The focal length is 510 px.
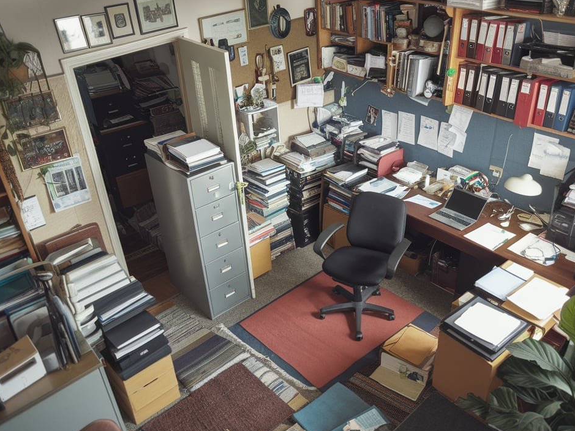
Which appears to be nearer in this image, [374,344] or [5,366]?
[5,366]

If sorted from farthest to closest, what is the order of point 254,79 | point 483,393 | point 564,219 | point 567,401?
point 254,79
point 564,219
point 483,393
point 567,401

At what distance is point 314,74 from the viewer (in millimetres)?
4619

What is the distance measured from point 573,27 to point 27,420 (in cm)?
377

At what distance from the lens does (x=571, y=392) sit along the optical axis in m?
2.15

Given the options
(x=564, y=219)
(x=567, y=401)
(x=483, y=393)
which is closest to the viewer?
(x=567, y=401)

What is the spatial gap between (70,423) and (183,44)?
2.45 m

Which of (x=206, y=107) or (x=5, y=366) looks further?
(x=206, y=107)

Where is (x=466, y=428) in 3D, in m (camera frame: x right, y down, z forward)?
(0.96, 1.14, 2.64)

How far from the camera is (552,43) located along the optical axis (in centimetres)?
318

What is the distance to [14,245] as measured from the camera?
3.19 meters

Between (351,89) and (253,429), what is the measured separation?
3.04m

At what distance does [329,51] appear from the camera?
14.9ft

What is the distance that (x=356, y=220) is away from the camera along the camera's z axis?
376 cm

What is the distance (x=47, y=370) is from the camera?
269cm

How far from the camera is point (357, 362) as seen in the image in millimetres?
3505

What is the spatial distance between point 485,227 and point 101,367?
2665 mm

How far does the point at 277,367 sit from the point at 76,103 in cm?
218

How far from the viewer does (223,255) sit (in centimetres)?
385

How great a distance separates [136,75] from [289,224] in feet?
7.28

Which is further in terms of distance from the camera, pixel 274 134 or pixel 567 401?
pixel 274 134

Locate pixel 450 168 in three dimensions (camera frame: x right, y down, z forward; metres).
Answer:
(1.35, -0.39, 4.11)

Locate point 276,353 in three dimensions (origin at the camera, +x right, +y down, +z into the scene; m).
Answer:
(-0.07, 0.98, 3.63)
